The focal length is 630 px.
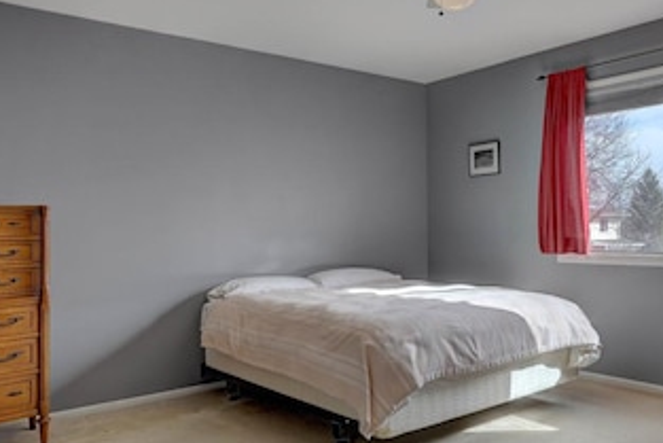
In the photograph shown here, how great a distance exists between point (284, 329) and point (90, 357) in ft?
4.70

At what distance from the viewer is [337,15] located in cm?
409

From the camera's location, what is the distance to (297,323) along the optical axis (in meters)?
3.50

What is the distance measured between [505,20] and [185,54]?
2.24 m

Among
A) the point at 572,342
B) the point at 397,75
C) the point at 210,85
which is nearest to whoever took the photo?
the point at 572,342

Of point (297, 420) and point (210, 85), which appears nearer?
point (297, 420)

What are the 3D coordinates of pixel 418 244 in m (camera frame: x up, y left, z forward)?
(-0.22, -0.83, 5.83)

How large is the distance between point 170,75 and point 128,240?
1.17 m

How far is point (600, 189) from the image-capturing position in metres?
4.42

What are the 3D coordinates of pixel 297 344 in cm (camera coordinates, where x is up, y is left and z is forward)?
(-66, 16, 344)

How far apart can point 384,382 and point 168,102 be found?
8.74ft

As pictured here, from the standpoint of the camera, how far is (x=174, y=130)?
461cm

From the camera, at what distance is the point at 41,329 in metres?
3.58

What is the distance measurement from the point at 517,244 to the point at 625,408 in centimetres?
167

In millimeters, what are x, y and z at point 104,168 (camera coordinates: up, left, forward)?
(339, 1408, 4356)

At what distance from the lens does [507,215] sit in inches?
198

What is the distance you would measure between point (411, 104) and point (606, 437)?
140 inches

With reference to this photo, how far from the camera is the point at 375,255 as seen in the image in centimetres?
556

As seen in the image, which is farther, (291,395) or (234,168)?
(234,168)

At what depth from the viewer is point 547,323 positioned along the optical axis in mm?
3502

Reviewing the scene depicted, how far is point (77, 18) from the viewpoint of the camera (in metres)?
4.30

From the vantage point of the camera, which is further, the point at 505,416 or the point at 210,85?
the point at 210,85

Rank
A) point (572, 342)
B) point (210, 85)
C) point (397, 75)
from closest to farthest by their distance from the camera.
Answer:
1. point (572, 342)
2. point (210, 85)
3. point (397, 75)
